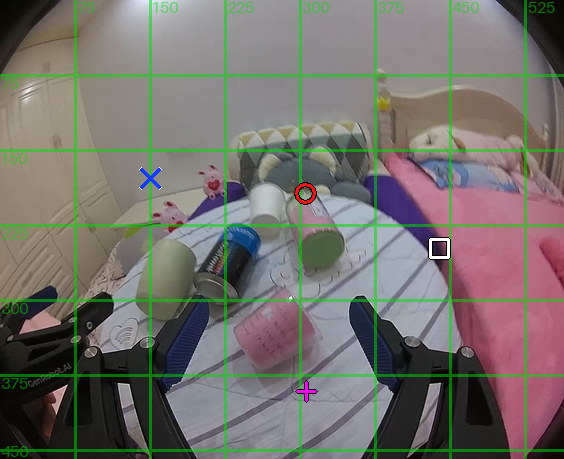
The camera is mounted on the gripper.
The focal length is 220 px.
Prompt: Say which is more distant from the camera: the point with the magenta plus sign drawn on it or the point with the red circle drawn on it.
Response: The point with the red circle drawn on it

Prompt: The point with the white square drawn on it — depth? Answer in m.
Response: 0.513 m

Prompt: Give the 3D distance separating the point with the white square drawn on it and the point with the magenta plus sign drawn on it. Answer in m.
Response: 0.579 m

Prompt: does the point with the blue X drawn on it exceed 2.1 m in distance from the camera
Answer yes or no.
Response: No

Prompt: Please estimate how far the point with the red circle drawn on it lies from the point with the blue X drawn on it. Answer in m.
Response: 1.567 m

